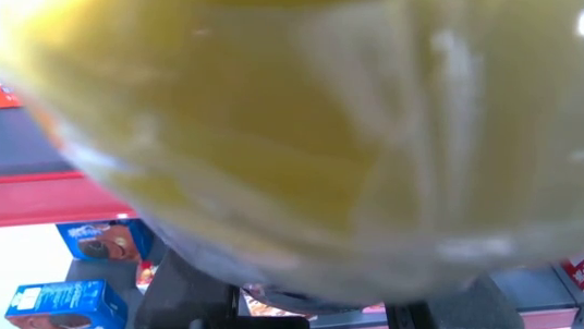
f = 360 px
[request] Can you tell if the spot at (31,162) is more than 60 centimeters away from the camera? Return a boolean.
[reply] False
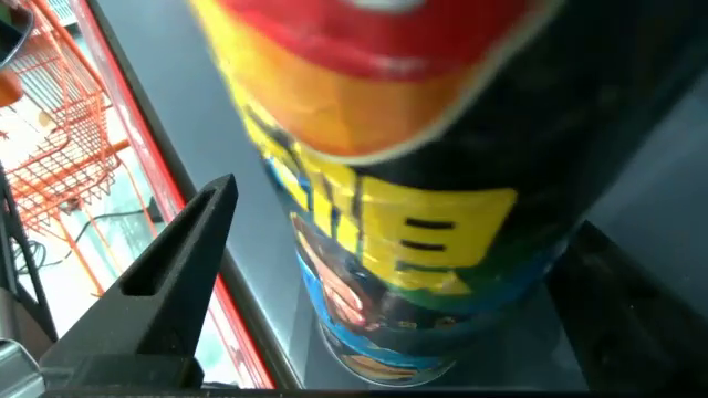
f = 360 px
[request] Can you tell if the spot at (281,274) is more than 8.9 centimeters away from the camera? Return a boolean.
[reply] True
